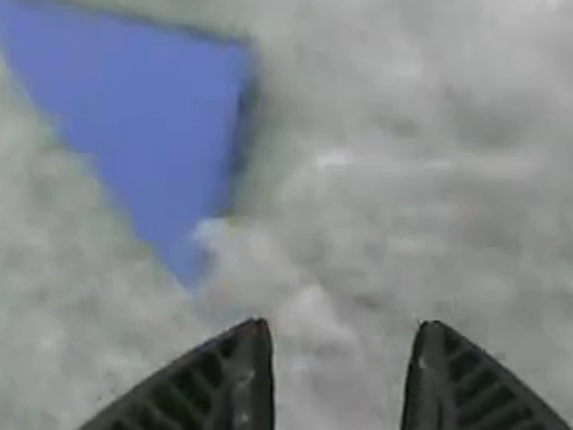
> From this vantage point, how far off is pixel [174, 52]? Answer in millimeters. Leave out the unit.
161
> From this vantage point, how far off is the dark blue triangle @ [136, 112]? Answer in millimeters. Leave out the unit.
164
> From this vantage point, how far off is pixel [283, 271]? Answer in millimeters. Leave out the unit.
179
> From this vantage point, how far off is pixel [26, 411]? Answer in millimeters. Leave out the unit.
183
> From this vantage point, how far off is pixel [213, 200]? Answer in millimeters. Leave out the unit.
172
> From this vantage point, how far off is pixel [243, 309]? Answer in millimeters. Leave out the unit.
180
